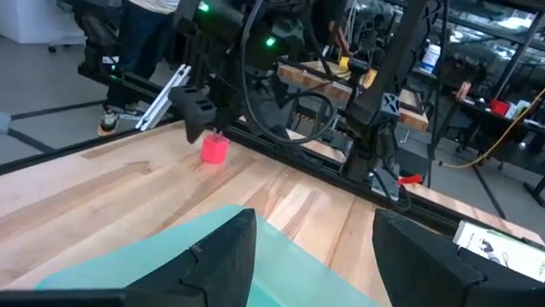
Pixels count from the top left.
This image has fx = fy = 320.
the translucent teal plastic bin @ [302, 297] from gripper fingertips: 23.2 cm
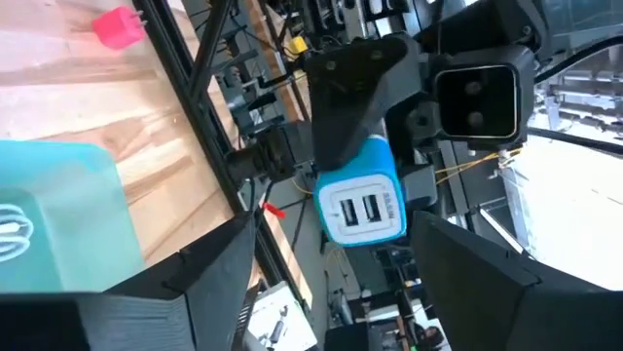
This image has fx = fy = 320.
the translucent teal plastic bin @ [59, 178] from gripper fingertips: 22.4 cm
